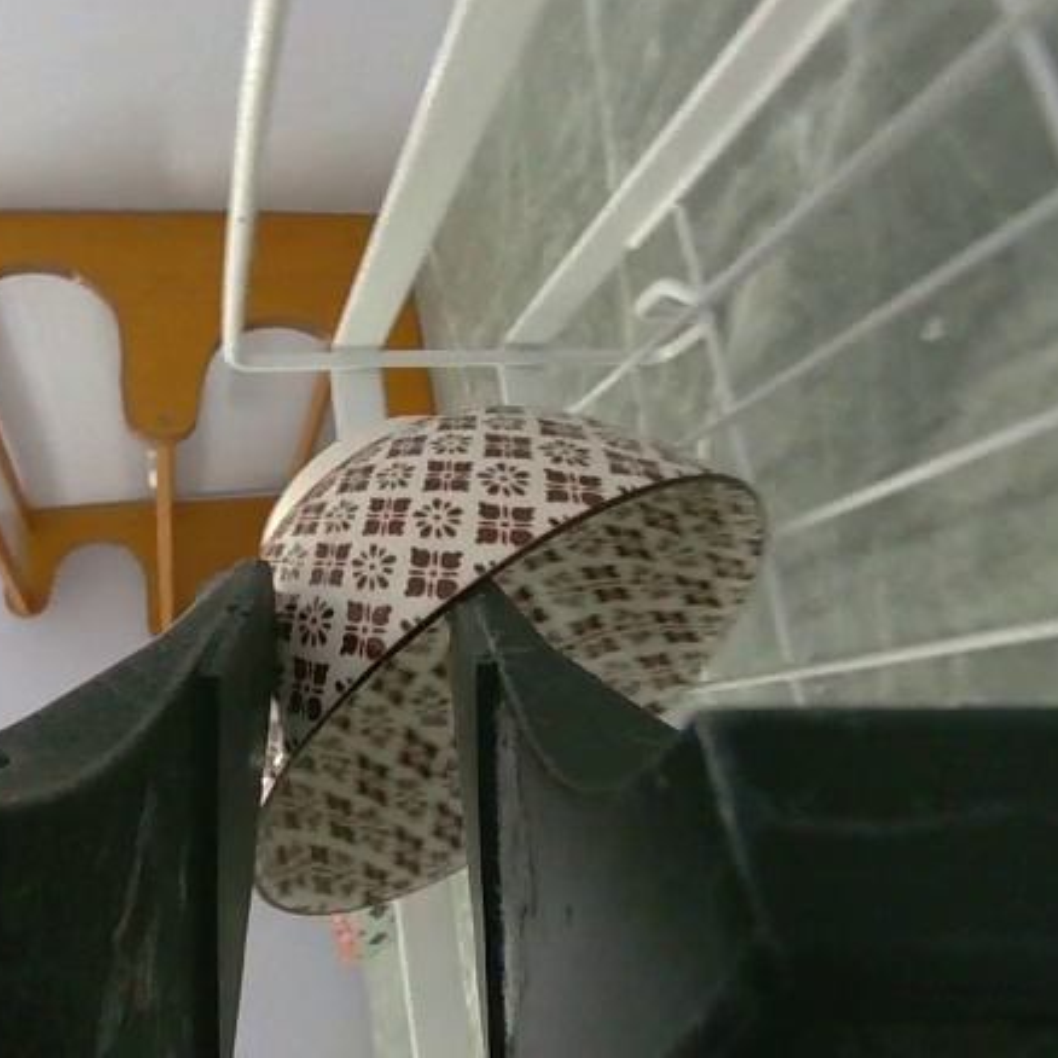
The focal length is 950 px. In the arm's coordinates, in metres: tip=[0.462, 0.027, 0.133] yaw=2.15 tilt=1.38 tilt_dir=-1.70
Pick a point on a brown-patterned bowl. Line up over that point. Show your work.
Brown-patterned bowl: pixel (626, 549)
Spot straight below the gripper: (1033, 532)
Gap right in the picture ≈ -0.031 m
Gap up in the picture ≈ -0.007 m
Picture right, in the arm's axes = (cos(yaw), sin(yaw)) = (cos(2.15), sin(2.15)) = (-0.547, 0.837)
Picture up, in the arm's axes = (-sin(yaw), cos(yaw)) = (-0.837, -0.547)
Move = gap right × picture right + gap up × picture up = -0.031 × (-0.547, 0.837) + (-0.007) × (-0.837, -0.547) = (0.023, -0.022) m
New position = tip + move = (0.462, 0.027) + (0.023, -0.022) = (0.485, 0.005) m
Distance to move = √(0.023² + (-0.022)²) = 0.032 m
Lined up to begin with (within 0.02 m)? 0.032 ≥ 0.02, so no
